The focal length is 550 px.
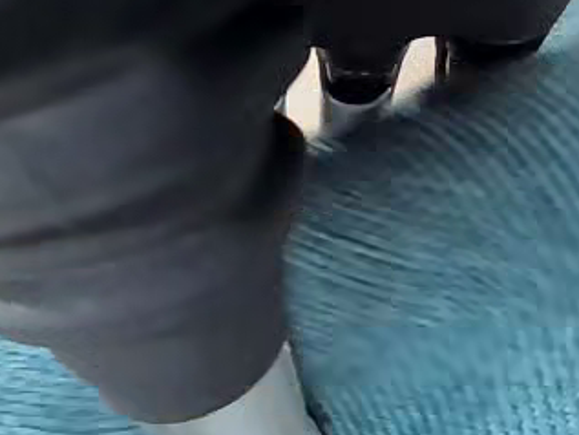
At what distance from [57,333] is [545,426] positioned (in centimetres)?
8.1

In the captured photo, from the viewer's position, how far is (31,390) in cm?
8.5

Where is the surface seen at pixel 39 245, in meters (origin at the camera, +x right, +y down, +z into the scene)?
(-0.024, 0.003, 0.052)

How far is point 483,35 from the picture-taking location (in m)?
0.068

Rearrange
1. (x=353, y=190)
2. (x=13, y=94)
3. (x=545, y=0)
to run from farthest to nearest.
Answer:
(x=353, y=190) → (x=545, y=0) → (x=13, y=94)

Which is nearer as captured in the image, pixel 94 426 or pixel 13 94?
pixel 13 94

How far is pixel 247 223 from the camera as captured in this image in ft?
0.191

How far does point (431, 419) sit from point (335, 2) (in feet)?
0.215

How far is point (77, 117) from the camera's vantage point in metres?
0.044

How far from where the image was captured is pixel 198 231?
0.180 ft

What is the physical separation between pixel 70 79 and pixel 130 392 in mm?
40

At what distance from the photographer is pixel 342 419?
8.9cm

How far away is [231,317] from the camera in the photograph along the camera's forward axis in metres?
0.063

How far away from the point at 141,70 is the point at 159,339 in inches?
1.19

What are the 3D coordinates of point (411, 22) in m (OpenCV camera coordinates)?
(0.013, -0.020, 0.063)

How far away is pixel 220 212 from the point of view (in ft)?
0.181

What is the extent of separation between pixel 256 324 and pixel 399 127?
4.4cm

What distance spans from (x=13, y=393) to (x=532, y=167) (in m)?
0.093

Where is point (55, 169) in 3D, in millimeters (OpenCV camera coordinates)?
(-19, -4, 46)

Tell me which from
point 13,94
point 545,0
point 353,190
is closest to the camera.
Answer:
point 13,94

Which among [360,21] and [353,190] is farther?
[353,190]

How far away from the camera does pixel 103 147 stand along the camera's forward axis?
45 millimetres

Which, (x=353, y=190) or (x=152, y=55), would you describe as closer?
(x=152, y=55)
